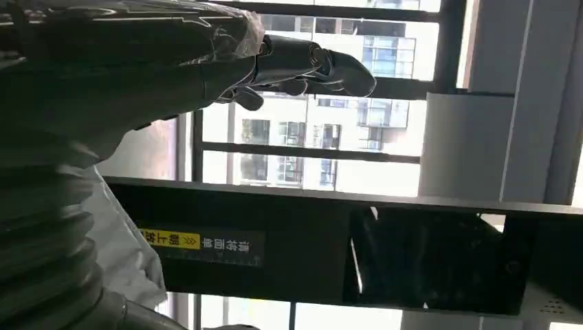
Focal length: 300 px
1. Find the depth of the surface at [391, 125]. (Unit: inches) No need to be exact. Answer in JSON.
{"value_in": 99}
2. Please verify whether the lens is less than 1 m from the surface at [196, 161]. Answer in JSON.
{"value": false}
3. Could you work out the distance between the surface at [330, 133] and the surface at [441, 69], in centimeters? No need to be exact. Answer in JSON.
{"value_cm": 102}
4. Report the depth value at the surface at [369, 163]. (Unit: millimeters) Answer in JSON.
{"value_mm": 2558}
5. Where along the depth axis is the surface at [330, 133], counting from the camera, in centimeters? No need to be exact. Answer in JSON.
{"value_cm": 257}
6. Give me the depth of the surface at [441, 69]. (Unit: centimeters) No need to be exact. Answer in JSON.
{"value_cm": 234}
